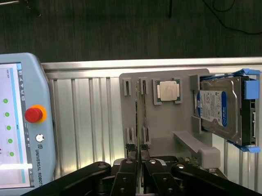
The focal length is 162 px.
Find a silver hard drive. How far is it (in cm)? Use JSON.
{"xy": [219, 110], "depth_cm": 27.2}
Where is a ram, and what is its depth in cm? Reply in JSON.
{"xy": [144, 110], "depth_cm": 36.0}
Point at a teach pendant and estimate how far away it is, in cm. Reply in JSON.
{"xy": [20, 122], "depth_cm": 32.8}
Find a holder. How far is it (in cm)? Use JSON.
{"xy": [163, 134], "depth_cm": 37.1}
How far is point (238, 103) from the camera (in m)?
0.23
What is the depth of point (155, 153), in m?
0.37
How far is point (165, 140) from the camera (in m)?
0.37
